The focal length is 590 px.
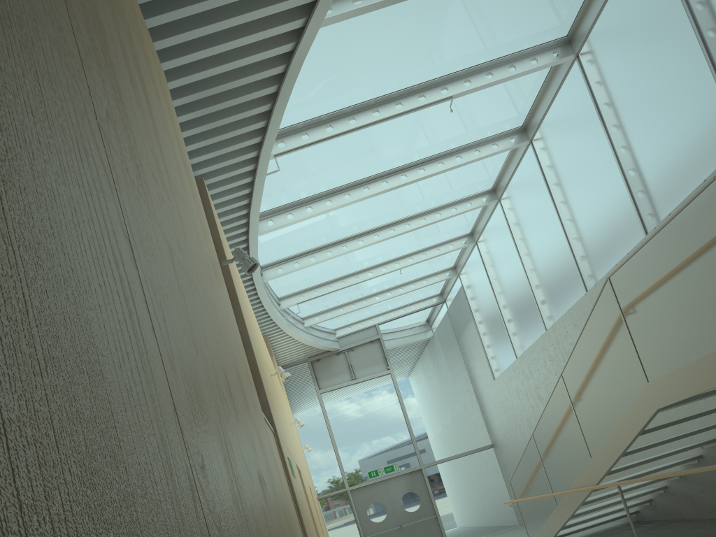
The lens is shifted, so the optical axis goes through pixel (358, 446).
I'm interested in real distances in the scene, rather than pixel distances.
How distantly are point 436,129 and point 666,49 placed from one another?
9.90 ft

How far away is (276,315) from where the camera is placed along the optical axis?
1135cm

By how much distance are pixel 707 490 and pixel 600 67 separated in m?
5.21

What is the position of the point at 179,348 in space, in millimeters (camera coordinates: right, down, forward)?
(-365, -200, 1213)

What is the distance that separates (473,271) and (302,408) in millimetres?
5356

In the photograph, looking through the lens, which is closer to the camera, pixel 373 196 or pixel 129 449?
pixel 129 449

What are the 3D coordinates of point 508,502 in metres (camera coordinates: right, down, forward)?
(2.44, 0.91, 9.60)

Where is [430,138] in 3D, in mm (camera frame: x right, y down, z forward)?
(1015, -4325, 8335)

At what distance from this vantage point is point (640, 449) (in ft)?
20.3

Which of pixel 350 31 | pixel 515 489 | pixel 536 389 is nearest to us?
pixel 350 31

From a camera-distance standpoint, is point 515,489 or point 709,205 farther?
point 515,489

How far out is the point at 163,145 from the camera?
7.07ft

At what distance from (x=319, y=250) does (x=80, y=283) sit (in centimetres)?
1031

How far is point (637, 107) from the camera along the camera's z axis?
259 inches

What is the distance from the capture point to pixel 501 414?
13915 millimetres

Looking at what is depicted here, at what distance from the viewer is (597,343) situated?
578 centimetres

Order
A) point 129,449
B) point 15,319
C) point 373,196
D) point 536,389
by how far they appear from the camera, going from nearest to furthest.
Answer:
1. point 15,319
2. point 129,449
3. point 373,196
4. point 536,389

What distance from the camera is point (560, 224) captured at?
8888mm

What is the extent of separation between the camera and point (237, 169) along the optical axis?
21.5 ft

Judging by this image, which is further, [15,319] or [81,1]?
[81,1]

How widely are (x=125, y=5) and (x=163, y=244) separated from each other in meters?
1.57

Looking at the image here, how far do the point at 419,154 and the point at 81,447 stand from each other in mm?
9231

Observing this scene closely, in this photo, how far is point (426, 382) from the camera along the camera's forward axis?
50.8 feet
